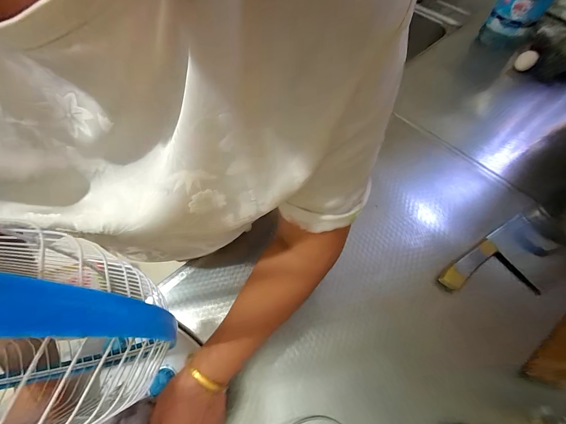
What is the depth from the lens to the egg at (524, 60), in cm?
67.3
